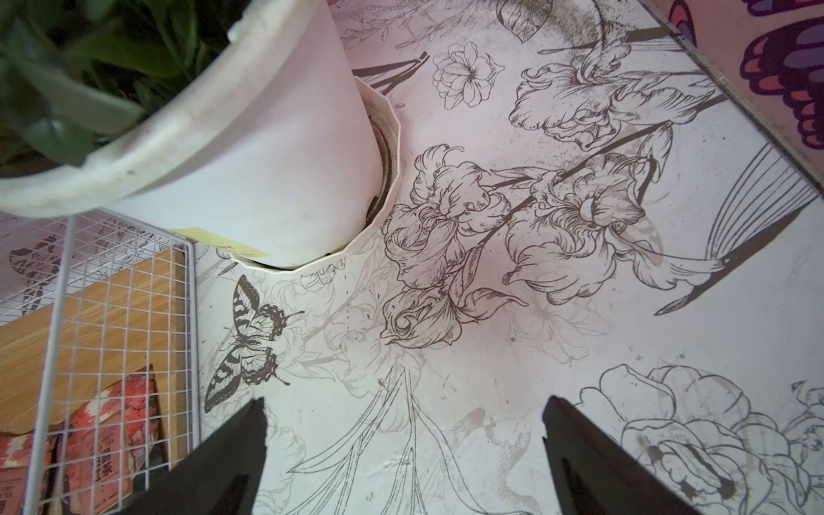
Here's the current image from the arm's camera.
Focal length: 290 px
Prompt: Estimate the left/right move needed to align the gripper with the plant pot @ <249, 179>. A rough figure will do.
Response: left: 6 cm

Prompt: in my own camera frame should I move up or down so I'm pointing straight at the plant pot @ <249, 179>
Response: up

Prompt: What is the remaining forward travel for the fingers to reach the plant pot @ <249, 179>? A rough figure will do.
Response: 6 cm

